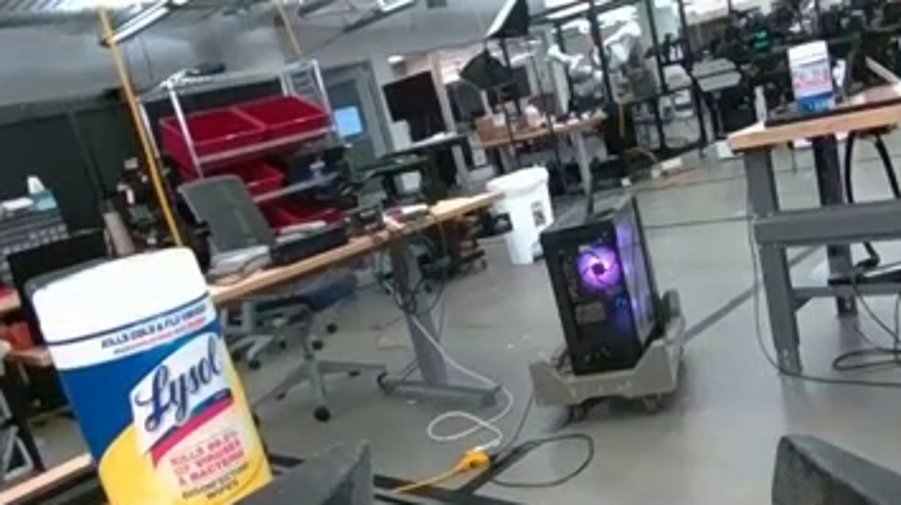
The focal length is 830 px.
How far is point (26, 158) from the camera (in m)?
4.260
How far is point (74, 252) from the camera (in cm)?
218.8
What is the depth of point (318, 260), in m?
2.529
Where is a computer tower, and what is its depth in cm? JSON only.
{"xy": [597, 252], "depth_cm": 250.4}
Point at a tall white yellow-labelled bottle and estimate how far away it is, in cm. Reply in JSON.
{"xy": [128, 321], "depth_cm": 50.3}
